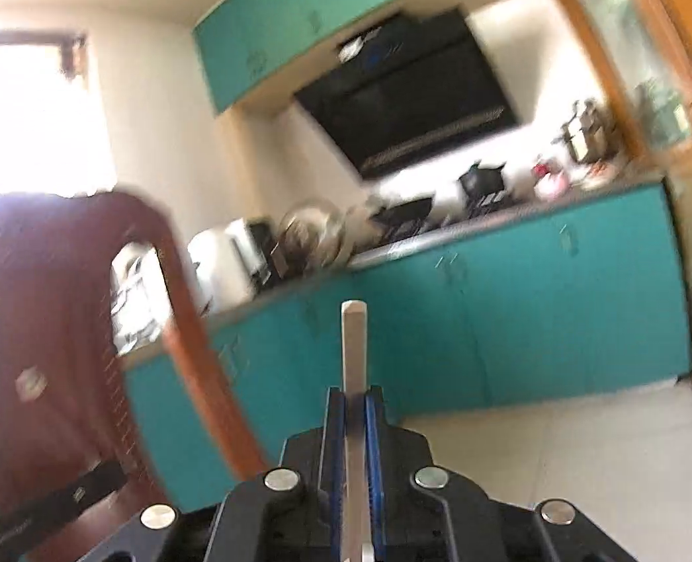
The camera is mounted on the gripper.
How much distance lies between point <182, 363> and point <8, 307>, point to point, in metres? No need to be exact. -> around 0.2 metres
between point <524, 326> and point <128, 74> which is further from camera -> point <128, 74>
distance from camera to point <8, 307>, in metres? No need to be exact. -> around 0.3 metres
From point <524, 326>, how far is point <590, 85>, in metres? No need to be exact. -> around 1.2 metres
